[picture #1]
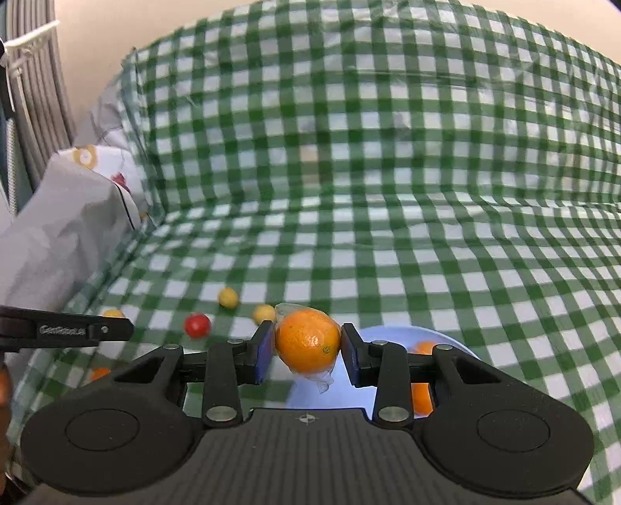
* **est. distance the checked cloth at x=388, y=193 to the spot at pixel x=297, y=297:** 30.3 cm
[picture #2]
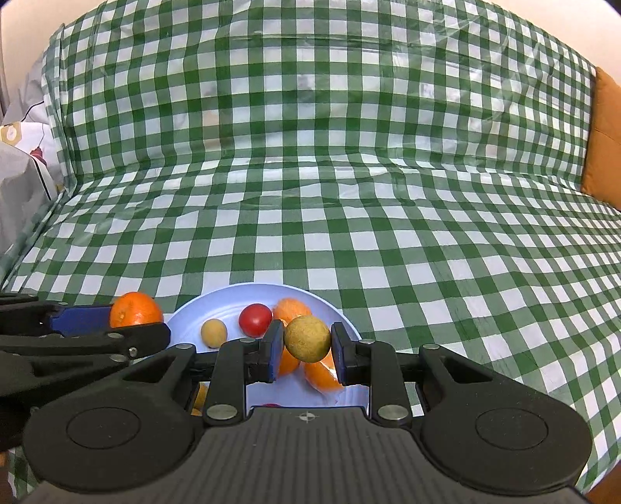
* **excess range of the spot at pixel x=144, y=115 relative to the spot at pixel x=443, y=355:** 37.5 cm
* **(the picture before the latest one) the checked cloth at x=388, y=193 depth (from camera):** 55.5 cm
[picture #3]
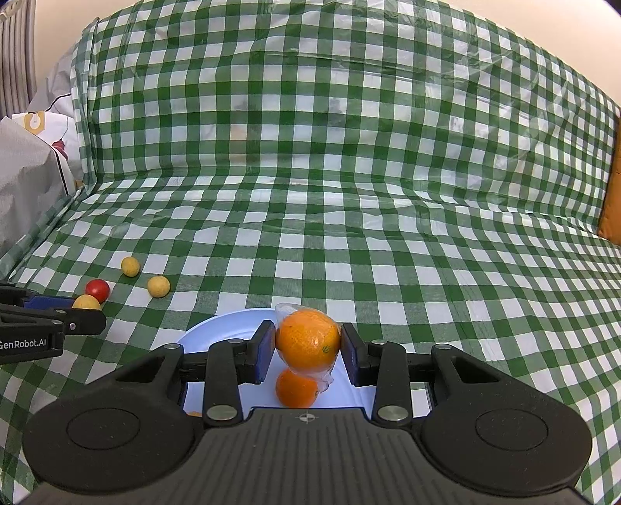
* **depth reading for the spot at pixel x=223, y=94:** 46.1 cm
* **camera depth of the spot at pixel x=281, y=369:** 25.8 cm
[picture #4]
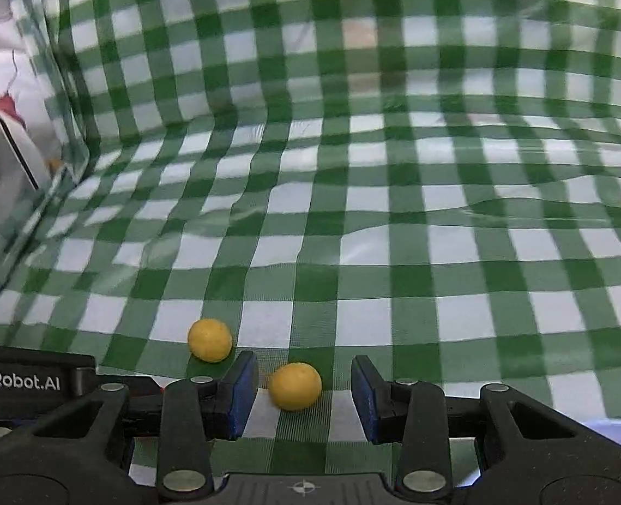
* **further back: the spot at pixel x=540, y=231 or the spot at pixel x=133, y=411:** The spot at pixel x=540, y=231
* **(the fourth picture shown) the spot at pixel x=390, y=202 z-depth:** 31.1 cm
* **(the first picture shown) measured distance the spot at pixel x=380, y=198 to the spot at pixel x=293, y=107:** 23.9 cm
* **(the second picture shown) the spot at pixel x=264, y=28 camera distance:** 40.1 cm
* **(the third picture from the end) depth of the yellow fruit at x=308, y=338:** 13.3 cm
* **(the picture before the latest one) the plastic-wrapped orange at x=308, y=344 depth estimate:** 13.1 cm
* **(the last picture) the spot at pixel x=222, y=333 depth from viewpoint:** 23.2 cm
